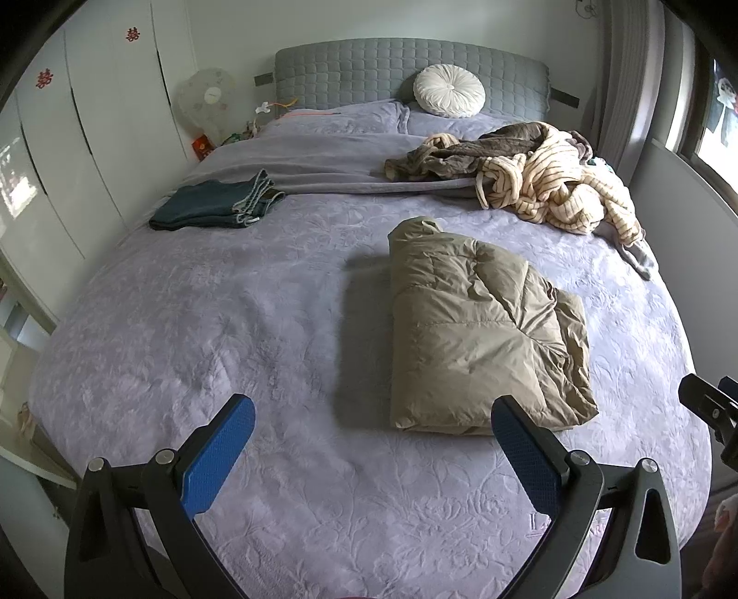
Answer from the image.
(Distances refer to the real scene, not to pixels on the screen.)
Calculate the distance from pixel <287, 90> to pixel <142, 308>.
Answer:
The vector from pixel <287, 90> to pixel <142, 308> has a length of 155.9 cm.
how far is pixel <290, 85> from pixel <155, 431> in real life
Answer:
Measured in 3D, the distance from pixel <155, 431> to pixel <290, 85> is 182.5 cm.
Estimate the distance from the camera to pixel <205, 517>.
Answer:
Seen from the camera, pixel <205, 517> lies at a depth of 25.8 cm.
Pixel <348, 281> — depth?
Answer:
Measured from the camera, pixel <348, 281> is 52.8 cm away.
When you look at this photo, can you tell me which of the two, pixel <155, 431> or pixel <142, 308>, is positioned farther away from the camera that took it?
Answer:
Out of pixel <155, 431> and pixel <142, 308>, the one further from the camera is pixel <142, 308>.
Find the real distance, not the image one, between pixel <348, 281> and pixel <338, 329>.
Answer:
From pixel <348, 281> to pixel <338, 329> it is 10.8 cm.
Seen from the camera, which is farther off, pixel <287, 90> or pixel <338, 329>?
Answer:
Of pixel <287, 90> and pixel <338, 329>, the more remote from the camera is pixel <287, 90>.
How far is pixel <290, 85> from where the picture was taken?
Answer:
The range from the camera to pixel <290, 85> is 125.5 cm.
